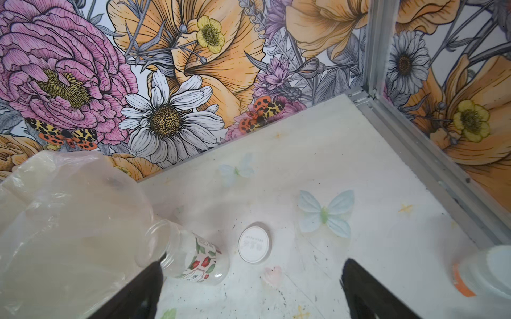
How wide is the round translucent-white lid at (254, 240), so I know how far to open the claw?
6.2 centimetres.
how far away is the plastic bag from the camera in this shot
21.4 centimetres.
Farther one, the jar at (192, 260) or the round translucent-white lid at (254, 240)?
The round translucent-white lid.
